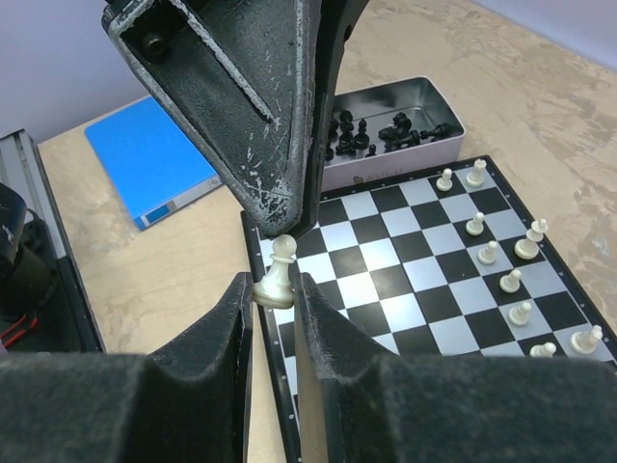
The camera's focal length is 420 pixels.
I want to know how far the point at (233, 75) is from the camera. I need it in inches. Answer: 5.0 in.
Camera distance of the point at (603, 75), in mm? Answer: 569 mm.
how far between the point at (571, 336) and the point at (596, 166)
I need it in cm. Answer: 22.5 cm.
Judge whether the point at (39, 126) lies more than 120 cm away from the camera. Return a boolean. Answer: False
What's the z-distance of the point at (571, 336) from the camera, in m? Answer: 0.355 m.
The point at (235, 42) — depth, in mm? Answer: 129 mm.
